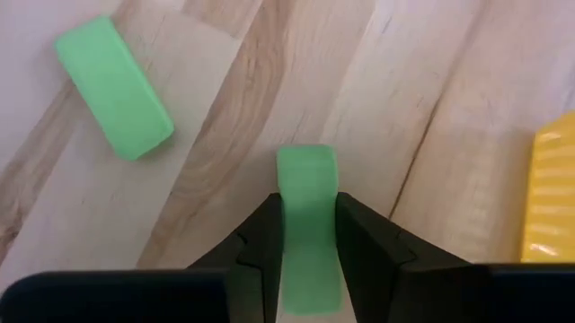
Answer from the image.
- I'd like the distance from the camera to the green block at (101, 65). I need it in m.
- approx. 0.105 metres
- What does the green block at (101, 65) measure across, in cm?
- approx. 2.2 centimetres
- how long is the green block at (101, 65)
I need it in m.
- approx. 0.053 metres
